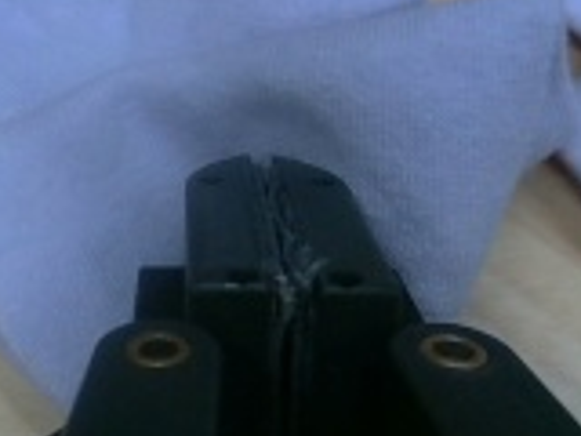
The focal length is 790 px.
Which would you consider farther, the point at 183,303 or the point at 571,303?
the point at 571,303

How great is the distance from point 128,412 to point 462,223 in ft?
0.169

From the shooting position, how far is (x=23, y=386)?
9.7 cm

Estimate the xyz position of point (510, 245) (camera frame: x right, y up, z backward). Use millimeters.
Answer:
(33, -4, -126)

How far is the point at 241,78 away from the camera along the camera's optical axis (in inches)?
3.86

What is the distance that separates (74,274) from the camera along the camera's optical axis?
0.092 metres

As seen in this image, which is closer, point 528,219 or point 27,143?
point 27,143

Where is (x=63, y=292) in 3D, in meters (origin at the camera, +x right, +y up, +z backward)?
(-0.027, -0.009, -0.091)

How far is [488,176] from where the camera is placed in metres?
0.098

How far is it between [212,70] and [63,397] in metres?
0.044

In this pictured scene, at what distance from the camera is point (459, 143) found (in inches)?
3.77

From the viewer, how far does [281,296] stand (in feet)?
0.259

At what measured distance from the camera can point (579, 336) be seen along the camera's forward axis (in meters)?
0.123

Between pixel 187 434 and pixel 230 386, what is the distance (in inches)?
0.65

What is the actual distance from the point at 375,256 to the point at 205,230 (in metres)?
0.017

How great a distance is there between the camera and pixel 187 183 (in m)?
0.091

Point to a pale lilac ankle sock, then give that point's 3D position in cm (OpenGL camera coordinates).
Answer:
(147, 74), at (-1.8, 1.8, -9.9)
